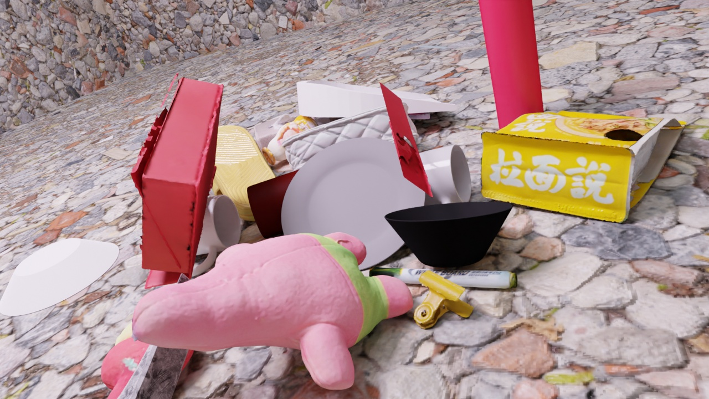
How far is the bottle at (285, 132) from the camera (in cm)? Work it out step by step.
Opposite edges: (310, 117), (269, 164)
Actual size ≈ 11.4 cm
Apparent size = √((310 − 269)² + (164 − 117)²) = 62 px
Focal length ≈ 510 px
Depth = focal length × actual size ÷ apparent size = 510 × 11.4 ÷ 62 = 93.8 cm
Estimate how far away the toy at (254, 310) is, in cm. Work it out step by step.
Opposite edges: (133, 336), (411, 297)
Actual size ≈ 23.8 cm
Apparent size = √((411 − 133)² + (336 − 297)²) = 281 px
Depth = focal length × actual size ÷ apparent size = 510 × 23.8 ÷ 281 = 43.2 cm
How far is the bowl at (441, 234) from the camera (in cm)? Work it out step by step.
Opposite edges: (385, 216), (512, 207)
Actual size ≈ 12.7 cm
Apparent size = √((512 − 385)² + (216 − 207)²) = 127 px
Depth = focal length × actual size ÷ apparent size = 510 × 12.7 ÷ 127 = 51.0 cm
